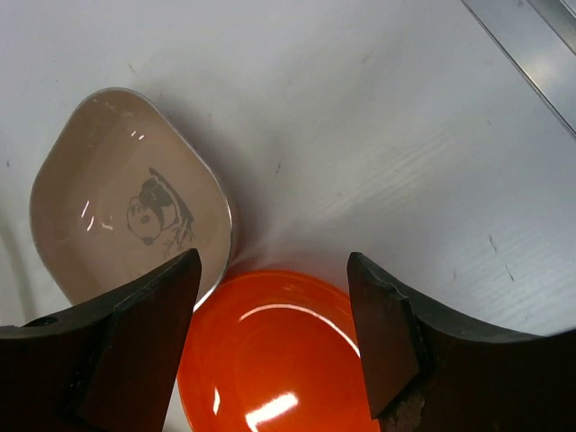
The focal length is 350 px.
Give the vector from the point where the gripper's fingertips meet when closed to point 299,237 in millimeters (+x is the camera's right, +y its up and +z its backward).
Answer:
(13, 7, -58)

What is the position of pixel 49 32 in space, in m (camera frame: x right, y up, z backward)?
(-0.183, 0.145, -0.268)

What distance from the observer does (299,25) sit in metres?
0.20

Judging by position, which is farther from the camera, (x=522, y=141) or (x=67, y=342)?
(x=522, y=141)

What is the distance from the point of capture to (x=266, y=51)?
0.671 feet

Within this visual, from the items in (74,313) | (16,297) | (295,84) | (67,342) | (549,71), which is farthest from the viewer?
(16,297)

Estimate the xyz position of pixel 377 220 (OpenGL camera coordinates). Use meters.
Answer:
(0.048, 0.000, -0.190)

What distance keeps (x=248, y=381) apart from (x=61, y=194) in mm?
186

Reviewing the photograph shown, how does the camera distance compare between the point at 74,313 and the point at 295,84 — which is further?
the point at 295,84

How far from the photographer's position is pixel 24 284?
30.5 centimetres

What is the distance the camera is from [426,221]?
18.1cm

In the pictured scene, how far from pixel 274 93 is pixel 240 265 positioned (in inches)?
4.20

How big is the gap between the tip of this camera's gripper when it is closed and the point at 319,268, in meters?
0.06

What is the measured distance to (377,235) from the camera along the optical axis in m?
0.19

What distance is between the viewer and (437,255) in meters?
0.18

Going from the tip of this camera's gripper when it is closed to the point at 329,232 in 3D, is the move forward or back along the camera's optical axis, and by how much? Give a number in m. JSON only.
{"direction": "forward", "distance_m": 0.051}

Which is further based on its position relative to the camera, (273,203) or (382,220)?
(273,203)

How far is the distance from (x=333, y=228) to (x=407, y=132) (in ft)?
0.21

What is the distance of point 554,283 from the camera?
0.16m

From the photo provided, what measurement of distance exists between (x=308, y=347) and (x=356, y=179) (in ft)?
0.33

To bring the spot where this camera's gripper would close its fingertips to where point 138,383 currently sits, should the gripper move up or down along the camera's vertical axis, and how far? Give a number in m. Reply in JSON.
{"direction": "down", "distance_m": 0.025}

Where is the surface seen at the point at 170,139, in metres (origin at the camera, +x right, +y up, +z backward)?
(-0.079, 0.054, -0.235)

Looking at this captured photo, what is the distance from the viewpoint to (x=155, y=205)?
24.4cm

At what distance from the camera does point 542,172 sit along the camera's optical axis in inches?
6.33

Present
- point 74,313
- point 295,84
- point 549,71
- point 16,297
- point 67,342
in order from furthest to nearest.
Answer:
point 16,297 > point 295,84 > point 549,71 > point 74,313 > point 67,342

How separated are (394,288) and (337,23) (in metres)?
0.15

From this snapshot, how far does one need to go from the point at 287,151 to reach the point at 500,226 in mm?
118
